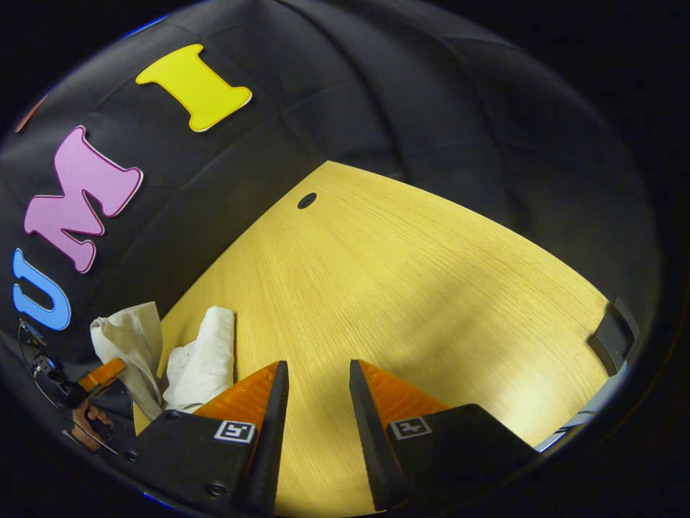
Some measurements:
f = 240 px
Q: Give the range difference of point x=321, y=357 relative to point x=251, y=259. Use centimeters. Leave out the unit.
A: -24.3
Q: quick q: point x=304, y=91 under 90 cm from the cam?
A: Yes.
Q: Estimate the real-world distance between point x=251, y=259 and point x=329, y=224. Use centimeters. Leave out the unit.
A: 22.1
